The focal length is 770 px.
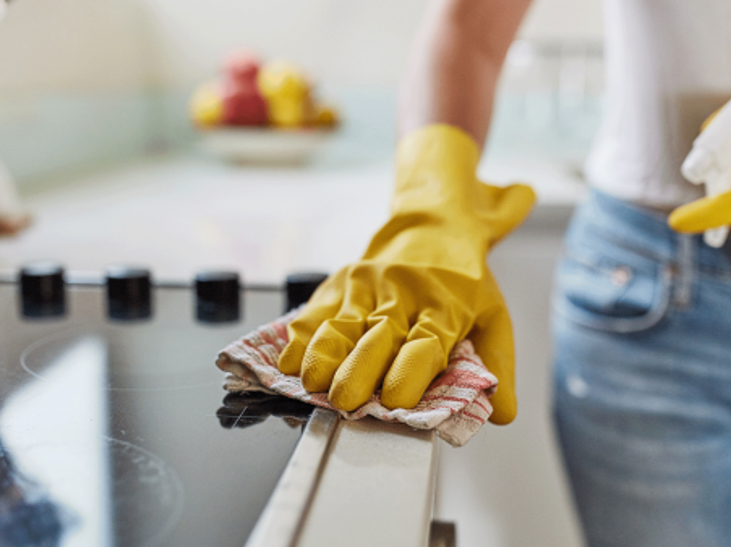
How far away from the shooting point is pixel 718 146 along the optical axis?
54cm

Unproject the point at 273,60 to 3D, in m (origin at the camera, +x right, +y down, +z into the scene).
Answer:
(-0.22, -0.52, 1.87)

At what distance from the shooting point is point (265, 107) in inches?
66.5

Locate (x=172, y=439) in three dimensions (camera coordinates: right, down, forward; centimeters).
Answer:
(-10, 8, 39)

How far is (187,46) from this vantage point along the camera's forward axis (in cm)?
191

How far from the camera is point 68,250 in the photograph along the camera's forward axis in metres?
0.91

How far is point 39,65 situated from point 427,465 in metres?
1.39

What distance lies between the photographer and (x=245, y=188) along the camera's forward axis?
143 centimetres

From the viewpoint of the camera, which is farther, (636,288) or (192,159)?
(192,159)

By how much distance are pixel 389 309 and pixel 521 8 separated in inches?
16.9

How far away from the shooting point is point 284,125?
5.52 feet

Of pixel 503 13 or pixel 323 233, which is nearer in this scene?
pixel 503 13

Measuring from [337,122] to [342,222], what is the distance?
2.42 ft

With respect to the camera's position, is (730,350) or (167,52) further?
(167,52)

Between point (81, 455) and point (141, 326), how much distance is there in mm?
250

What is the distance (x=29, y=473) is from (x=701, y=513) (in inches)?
26.1

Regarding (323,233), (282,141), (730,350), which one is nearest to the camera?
(730,350)

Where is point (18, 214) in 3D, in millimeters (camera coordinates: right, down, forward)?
(-449, -77, 1008)

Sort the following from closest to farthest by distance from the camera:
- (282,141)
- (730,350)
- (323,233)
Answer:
(730,350), (323,233), (282,141)

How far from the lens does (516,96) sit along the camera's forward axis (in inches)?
71.7

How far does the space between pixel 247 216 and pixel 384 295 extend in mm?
682

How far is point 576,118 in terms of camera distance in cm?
182

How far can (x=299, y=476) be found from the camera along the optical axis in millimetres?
335
